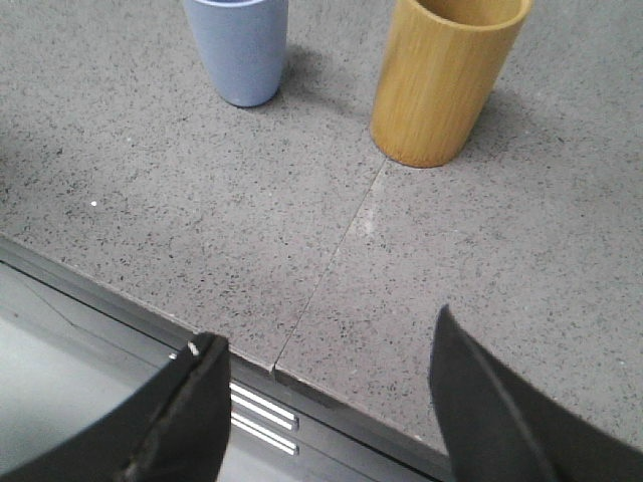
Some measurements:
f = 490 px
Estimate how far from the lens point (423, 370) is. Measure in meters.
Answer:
Approximately 0.315 m
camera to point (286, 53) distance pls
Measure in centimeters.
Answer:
Approximately 46.0 cm
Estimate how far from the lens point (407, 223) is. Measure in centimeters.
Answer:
Approximately 37.1 cm
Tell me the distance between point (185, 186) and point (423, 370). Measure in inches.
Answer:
Approximately 8.6 in
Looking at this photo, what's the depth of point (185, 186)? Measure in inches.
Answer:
Approximately 15.0 in
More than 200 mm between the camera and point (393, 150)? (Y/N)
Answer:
Y
